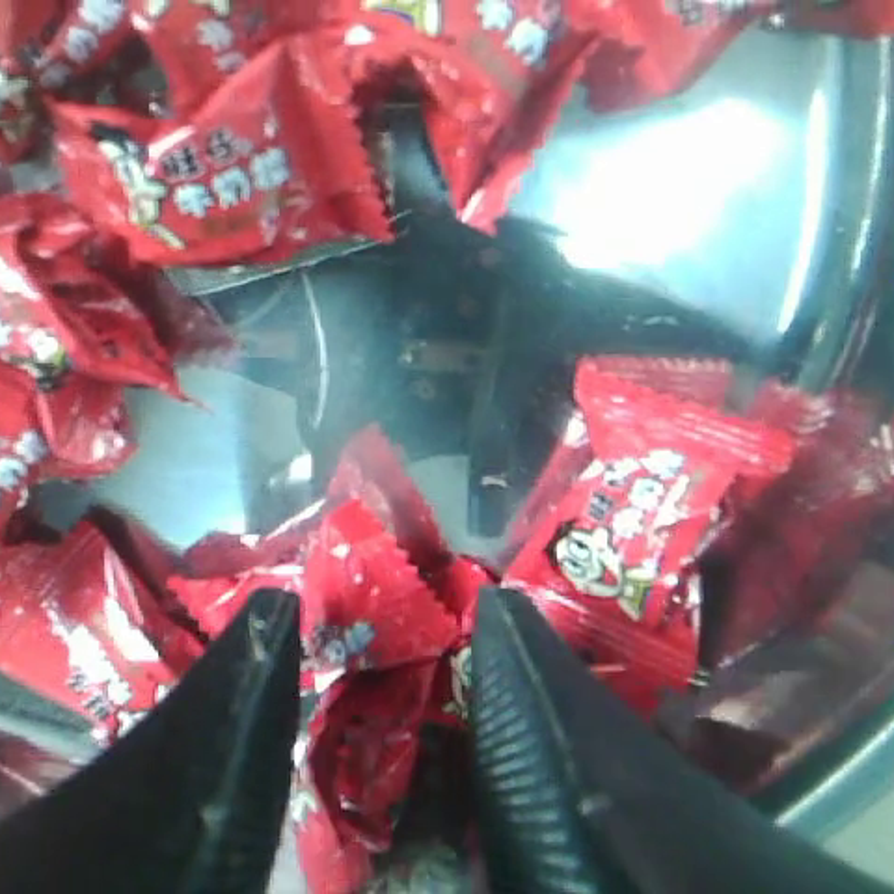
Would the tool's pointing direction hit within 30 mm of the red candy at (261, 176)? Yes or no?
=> No
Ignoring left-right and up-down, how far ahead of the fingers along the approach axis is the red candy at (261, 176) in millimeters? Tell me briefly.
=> 10 mm from the fingertips.
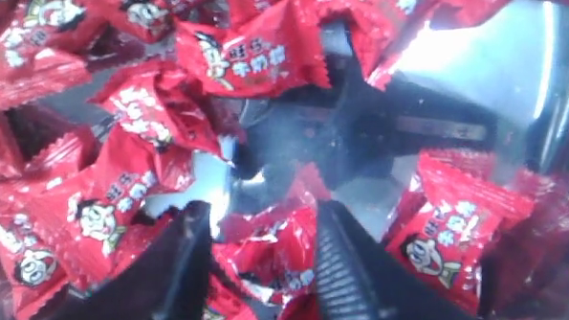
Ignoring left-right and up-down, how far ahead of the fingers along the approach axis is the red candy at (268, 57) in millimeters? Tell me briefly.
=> 12 mm from the fingertips.
